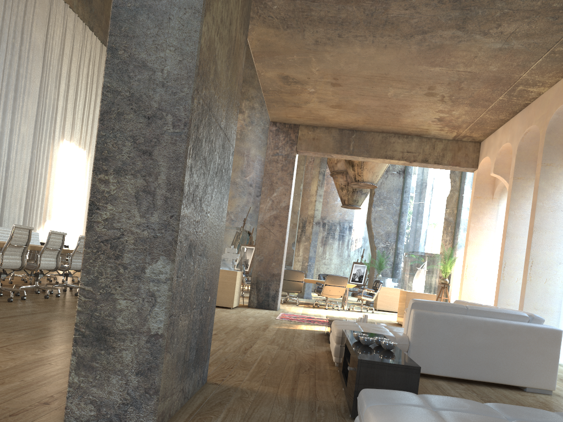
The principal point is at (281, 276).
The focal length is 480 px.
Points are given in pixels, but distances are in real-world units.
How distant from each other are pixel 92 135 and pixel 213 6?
59.0 ft

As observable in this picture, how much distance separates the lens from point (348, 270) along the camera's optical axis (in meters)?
23.5

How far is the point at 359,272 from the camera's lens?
19.2 m

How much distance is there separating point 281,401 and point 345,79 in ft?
19.1

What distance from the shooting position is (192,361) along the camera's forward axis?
285 cm

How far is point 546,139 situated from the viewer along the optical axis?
22.4 feet

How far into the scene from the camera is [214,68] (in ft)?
8.39

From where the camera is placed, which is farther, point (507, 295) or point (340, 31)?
point (507, 295)

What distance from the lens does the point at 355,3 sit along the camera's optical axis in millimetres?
5313

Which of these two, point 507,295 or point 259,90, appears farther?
point 259,90

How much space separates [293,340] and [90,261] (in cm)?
391

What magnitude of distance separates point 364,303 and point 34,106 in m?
12.6

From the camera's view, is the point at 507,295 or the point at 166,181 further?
the point at 507,295

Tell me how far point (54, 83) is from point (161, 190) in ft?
53.2

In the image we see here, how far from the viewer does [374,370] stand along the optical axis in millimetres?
2858

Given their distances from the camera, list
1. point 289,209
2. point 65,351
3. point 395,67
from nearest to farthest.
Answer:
point 65,351
point 395,67
point 289,209

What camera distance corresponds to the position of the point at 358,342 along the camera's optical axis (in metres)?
3.61

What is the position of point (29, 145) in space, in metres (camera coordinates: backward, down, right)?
(-14.75, -4.00, -7.69)

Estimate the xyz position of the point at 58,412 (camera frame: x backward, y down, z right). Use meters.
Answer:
(-2.40, 0.68, -1.11)

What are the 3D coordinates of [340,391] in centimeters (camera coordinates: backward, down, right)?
(-357, 85, 44)

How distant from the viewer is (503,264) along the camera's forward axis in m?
7.80

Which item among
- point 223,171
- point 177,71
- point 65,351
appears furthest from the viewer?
point 65,351

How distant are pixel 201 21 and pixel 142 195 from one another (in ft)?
2.79
